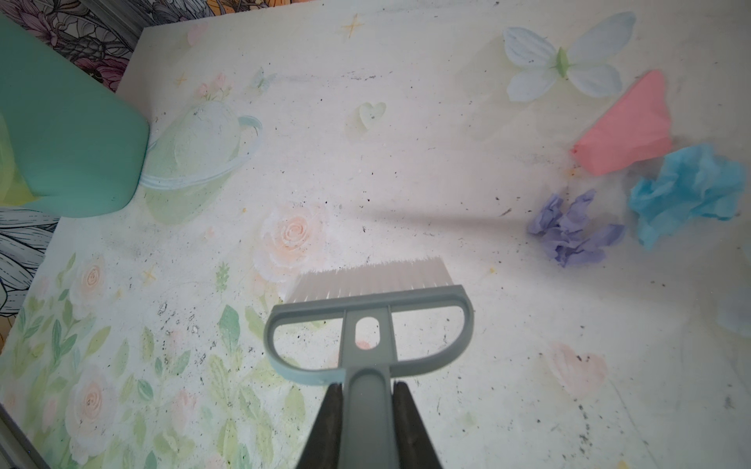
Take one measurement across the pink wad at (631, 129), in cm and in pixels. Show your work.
True size ~ 5.3 cm
Edge pixels: (610, 108), (659, 157)
Size in pixels = sqrt((659 - 610)**2 + (157 - 108)**2) = 69 px
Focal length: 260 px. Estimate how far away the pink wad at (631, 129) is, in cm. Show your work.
Distance from the camera = focal length * true size / size in pixels = 260 * 5.3 / 69 = 20.0 cm
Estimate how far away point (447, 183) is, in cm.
25.7
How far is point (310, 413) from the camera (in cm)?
25.3
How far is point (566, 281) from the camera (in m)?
0.207
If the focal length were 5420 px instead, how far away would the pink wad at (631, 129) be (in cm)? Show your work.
Distance from the camera = focal length * true size / size in pixels = 5420 * 5.3 / 69 = 416.3 cm
